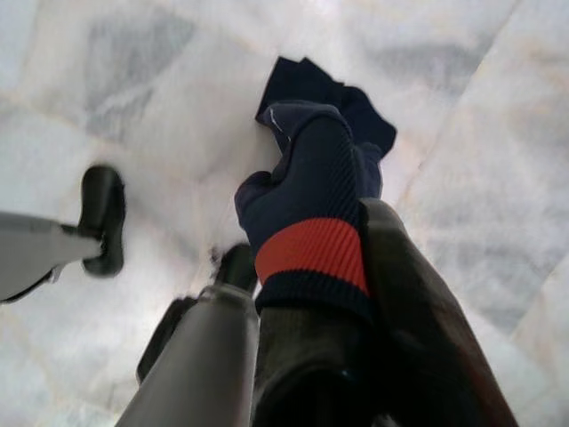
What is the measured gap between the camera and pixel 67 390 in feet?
2.155

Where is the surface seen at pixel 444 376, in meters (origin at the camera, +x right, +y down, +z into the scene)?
(0.032, 0.034, 0.073)

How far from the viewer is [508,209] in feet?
2.203

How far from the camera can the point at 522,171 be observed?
660 mm

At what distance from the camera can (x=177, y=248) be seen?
64.5 cm

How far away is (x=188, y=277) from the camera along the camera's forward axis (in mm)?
646

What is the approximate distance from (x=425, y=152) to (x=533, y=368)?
48.6cm

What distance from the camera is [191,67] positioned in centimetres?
61.3

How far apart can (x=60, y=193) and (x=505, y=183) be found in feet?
2.645

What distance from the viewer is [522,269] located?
27.43 inches

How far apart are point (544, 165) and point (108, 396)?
0.910 meters

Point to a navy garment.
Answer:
[315, 179]

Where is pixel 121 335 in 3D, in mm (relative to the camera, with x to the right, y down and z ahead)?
(-298, 228, 651)

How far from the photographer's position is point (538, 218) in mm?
680

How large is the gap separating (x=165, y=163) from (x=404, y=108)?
0.435 meters
